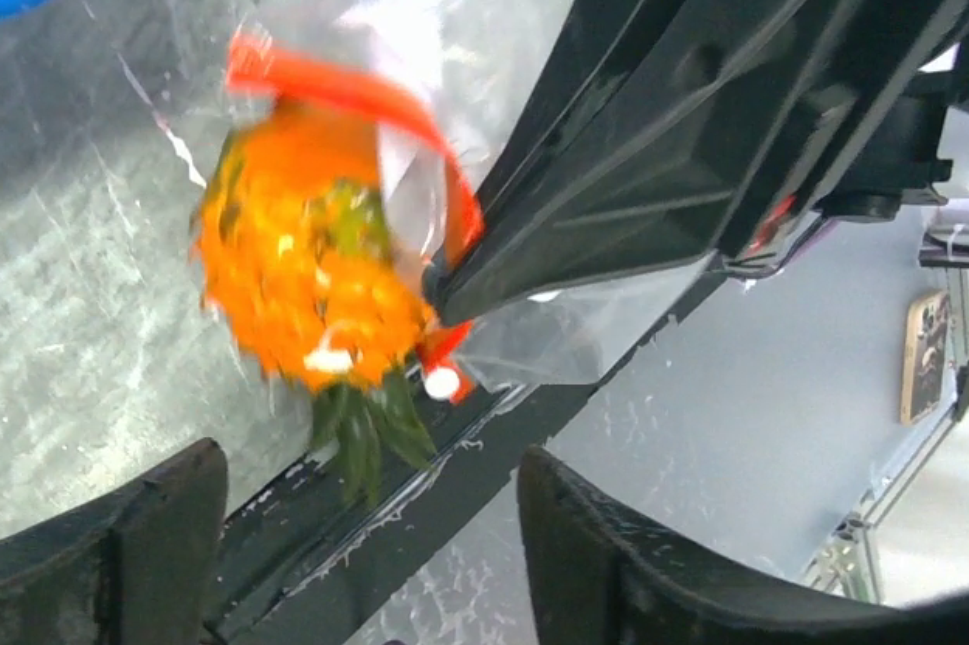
(1) Give me the fingertip distance to the orange pineapple located at (301, 256). A rough figure will do.
Solution: around 48 mm
